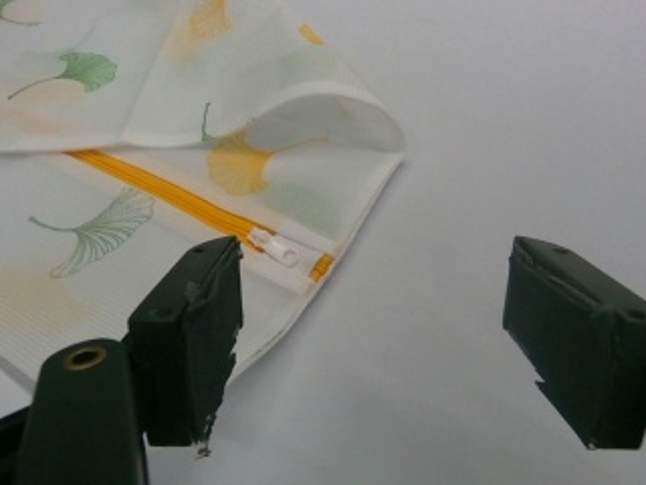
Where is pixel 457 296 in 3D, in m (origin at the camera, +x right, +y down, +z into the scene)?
(0.052, 0.021, 0.168)

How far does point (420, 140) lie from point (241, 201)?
0.09 m

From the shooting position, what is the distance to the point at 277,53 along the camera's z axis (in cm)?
26.9

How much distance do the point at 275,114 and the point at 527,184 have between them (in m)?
0.13

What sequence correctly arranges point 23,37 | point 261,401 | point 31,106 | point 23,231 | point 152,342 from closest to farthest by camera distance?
point 152,342 → point 261,401 → point 23,231 → point 31,106 → point 23,37

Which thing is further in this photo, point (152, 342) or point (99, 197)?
point (99, 197)

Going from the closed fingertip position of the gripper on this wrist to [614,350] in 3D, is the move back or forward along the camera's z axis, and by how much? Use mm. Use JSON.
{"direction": "back", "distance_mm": 48}

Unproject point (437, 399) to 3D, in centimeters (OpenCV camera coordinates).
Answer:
(3.9, 5.3, 14.7)

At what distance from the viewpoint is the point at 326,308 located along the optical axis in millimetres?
169

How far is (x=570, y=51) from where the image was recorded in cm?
25.8

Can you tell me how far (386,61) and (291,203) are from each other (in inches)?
4.75

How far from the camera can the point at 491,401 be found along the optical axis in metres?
0.14

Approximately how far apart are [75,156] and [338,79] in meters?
0.15

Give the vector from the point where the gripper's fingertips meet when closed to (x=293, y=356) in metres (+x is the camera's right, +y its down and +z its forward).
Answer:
(-0.023, 0.035, 0.047)

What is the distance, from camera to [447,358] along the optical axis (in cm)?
15.4

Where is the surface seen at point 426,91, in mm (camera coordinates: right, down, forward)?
(57, -83, 239)

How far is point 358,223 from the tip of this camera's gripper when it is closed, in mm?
80

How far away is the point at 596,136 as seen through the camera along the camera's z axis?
0.706ft

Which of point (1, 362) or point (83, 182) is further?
point (83, 182)

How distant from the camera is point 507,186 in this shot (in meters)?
0.20

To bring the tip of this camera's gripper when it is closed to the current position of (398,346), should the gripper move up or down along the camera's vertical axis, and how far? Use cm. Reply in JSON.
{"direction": "down", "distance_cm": 3.1}

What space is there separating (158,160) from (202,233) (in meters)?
0.06

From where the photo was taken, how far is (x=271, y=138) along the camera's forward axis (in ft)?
0.74

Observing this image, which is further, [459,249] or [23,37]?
[23,37]

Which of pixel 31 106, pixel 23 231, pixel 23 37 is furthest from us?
pixel 23 37

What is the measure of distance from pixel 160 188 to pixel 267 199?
0.174ft

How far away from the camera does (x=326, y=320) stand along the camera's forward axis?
0.17m
